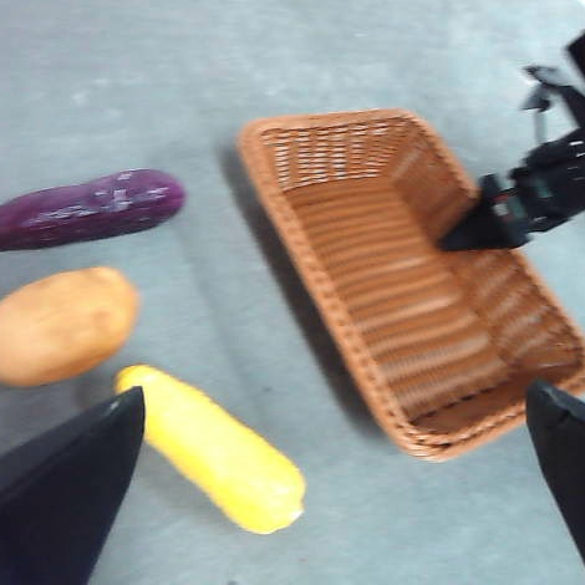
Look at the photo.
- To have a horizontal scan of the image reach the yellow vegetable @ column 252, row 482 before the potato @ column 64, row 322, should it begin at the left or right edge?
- right
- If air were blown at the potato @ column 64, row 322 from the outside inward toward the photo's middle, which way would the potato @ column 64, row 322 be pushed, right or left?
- right
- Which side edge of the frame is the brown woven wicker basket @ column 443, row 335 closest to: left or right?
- right
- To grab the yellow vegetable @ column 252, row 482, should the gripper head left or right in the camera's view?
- left
